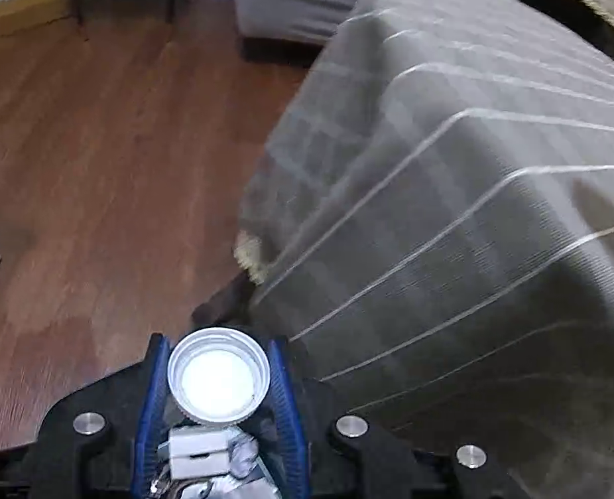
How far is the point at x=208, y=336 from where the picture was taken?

Roughly 4.5 inches.

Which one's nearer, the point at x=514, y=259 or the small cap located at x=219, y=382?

The small cap located at x=219, y=382.

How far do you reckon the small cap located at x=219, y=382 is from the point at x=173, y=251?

Roughly 24.3 inches.

